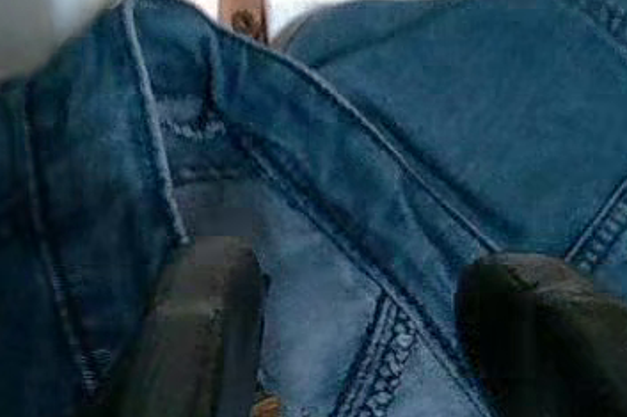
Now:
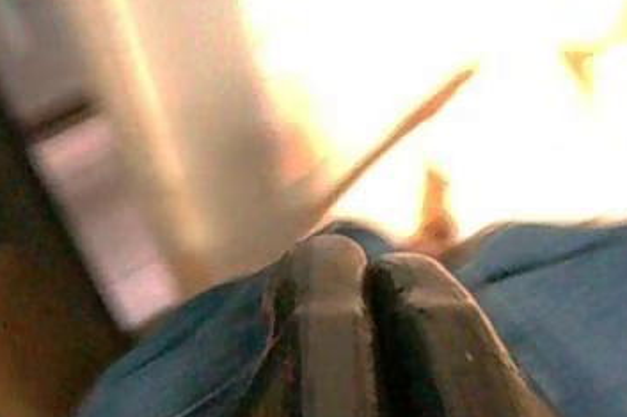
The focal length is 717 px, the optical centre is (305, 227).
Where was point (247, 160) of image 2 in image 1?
out of view
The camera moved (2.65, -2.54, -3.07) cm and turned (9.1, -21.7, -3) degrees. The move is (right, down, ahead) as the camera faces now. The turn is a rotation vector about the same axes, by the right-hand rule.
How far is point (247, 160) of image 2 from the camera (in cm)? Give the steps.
Match in image 1: out of view, so can't triangulate
Estimated depth ≈ 28.6 cm
